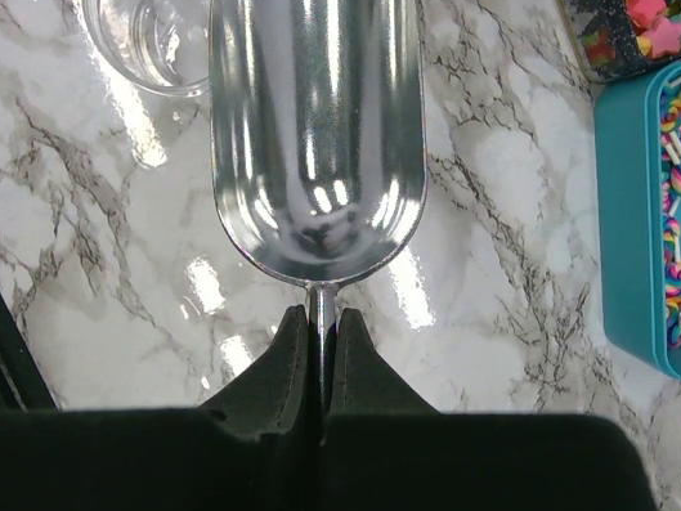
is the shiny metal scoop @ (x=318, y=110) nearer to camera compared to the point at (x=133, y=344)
yes
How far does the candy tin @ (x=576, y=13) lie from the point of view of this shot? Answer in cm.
29.7 centimeters
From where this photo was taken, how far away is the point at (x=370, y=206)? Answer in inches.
5.0 inches
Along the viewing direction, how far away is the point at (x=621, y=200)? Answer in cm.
30.5 centimeters
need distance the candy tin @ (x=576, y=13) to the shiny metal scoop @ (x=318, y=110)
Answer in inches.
10.1 inches
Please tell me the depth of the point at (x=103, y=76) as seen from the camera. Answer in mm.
305 millimeters
